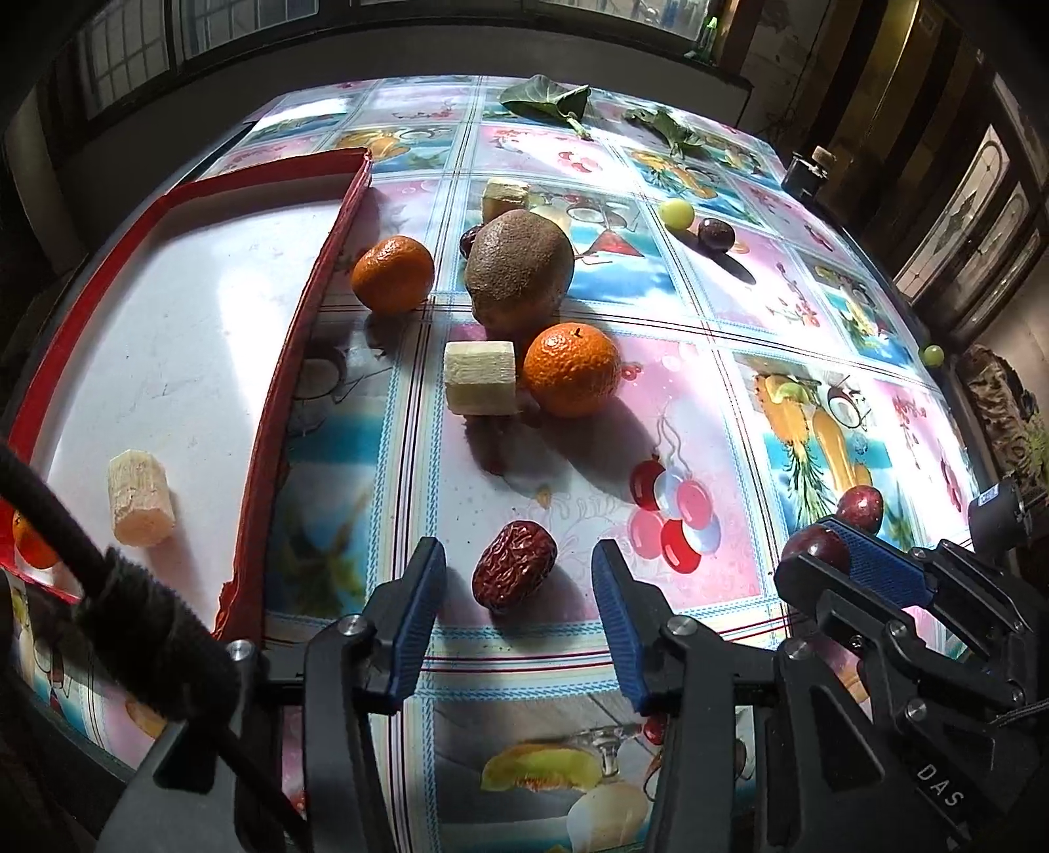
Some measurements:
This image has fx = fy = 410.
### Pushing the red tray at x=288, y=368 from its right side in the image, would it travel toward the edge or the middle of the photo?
The edge

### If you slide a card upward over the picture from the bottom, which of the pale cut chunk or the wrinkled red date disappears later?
The pale cut chunk

